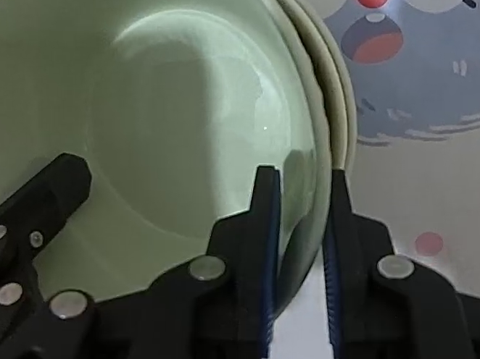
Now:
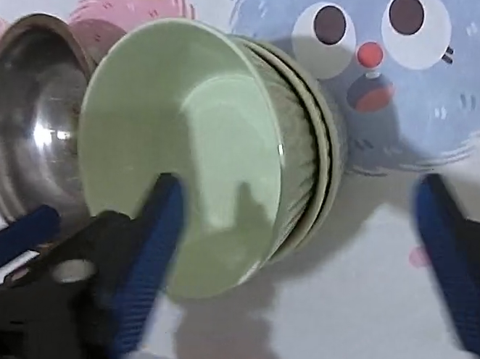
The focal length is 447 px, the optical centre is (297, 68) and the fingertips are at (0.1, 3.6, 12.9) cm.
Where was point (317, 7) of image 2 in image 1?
out of view
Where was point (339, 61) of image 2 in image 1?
out of view
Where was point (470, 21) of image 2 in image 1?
out of view
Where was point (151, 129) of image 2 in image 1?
[69, 67]
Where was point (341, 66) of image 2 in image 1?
[335, 5]
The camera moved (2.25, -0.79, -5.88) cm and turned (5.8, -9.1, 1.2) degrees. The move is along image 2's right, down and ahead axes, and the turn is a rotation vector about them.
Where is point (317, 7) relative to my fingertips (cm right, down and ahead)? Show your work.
In image 1: out of view, so can't triangulate
Depth by eye ≈ 26.1 cm
Right of the camera = (x - centre x) · depth / focal length = (317 - 297) · 26.1 / 447 = 1.2 cm
Down from the camera = (y - centre y) · depth / focal length = (7 - 68) · 26.1 / 447 = -3.6 cm
Offset = (right, down, depth) - fingertips = (1.2, -3.6, 26.1) - (0.1, 3.6, 12.9) = (1.1, -7.2, 13.2) cm
Would the fingertips close on that exact spot? no
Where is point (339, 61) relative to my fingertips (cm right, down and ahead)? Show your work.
In image 1: out of view, so can't triangulate
Depth by eye ≈ 25.3 cm
Right of the camera = (x - centre x) · depth / focal length = (339 - 297) · 25.3 / 447 = 2.4 cm
Down from the camera = (y - centre y) · depth / focal length = (61 - 68) · 25.3 / 447 = -0.4 cm
Offset = (right, down, depth) - fingertips = (2.4, -0.4, 25.3) - (0.1, 3.6, 12.9) = (2.3, -4.0, 12.4) cm
Would the fingertips close on that exact spot? no
